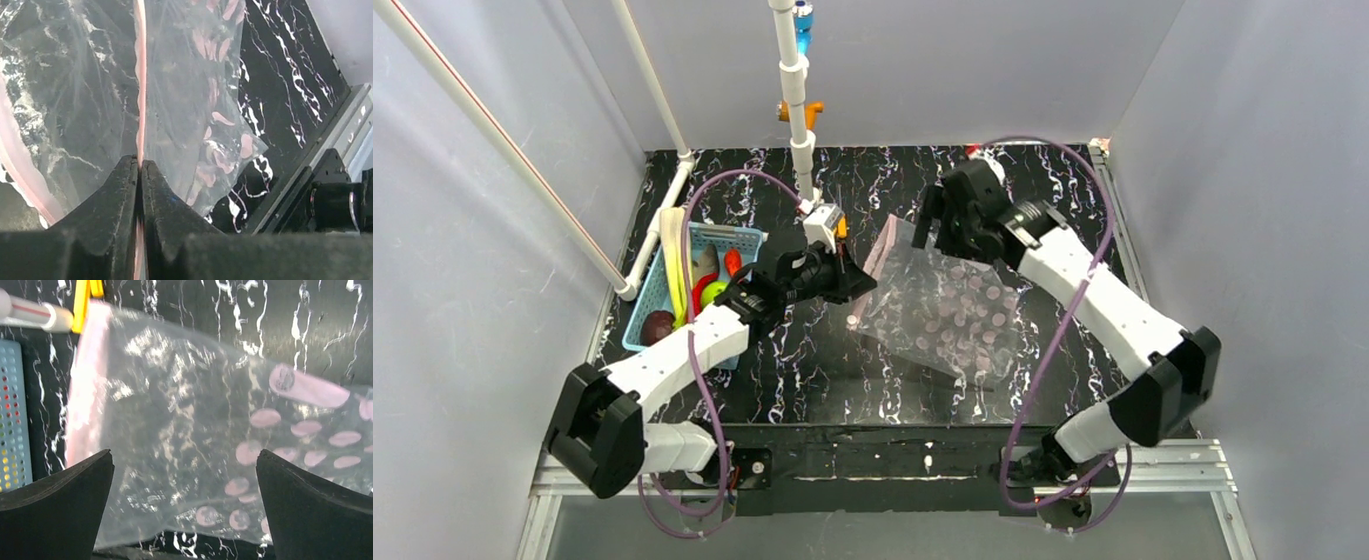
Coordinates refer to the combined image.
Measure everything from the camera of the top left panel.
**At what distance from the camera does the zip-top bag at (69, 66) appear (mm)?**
324 mm

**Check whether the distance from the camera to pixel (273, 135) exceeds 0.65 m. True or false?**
False

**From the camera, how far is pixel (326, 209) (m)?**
0.513 m

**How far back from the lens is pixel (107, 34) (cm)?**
35.6 cm

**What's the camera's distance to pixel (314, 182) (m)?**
0.545 m

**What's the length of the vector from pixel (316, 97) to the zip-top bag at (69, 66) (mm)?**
405 mm

